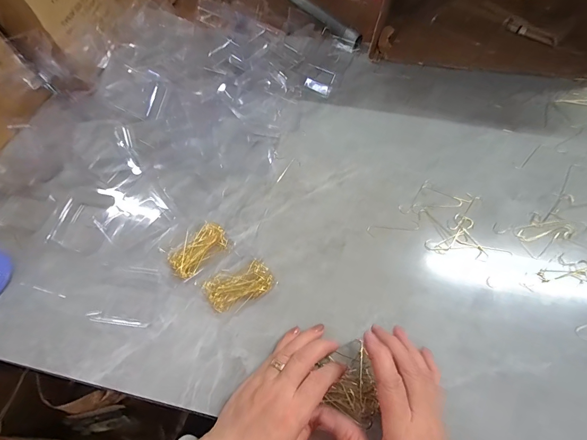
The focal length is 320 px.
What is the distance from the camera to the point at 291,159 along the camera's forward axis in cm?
44.6

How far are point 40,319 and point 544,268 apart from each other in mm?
572

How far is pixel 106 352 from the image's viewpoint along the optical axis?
1.099ft

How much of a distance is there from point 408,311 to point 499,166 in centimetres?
24.5

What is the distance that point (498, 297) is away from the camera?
1.123 feet

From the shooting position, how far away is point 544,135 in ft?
1.480

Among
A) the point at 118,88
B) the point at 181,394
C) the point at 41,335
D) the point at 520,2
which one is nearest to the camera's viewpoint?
the point at 181,394

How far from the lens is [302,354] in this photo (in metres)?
0.289

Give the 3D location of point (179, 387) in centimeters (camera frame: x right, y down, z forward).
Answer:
(-11.4, 16.7, 31.6)

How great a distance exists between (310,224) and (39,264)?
338 mm

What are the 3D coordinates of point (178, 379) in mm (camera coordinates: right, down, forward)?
(-116, 161, 319)

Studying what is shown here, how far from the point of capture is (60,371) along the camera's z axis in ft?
1.090

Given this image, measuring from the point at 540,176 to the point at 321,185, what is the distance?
288 millimetres

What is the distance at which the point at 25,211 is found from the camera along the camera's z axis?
0.434 meters

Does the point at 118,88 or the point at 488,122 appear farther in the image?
the point at 118,88

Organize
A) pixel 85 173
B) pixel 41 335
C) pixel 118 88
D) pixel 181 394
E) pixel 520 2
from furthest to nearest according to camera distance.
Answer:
pixel 520 2
pixel 118 88
pixel 85 173
pixel 41 335
pixel 181 394

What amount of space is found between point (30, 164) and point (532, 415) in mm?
667

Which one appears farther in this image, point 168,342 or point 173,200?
point 173,200

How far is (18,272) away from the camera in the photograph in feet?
1.270

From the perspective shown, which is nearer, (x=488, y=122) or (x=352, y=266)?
(x=352, y=266)

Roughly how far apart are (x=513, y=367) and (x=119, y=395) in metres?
0.661

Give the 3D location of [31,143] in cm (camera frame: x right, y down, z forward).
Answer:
(-37.9, -11.0, 45.8)

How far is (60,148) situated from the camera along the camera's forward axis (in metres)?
0.473
